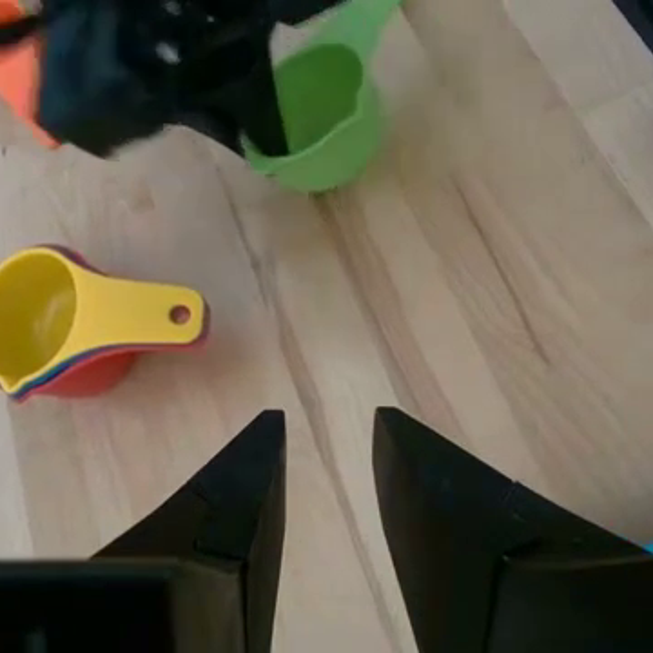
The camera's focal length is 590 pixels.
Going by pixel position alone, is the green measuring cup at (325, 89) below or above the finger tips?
above
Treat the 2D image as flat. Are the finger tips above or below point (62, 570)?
above
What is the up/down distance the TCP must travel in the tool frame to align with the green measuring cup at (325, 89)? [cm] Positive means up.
+7.0
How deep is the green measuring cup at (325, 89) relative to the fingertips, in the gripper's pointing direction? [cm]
23.1
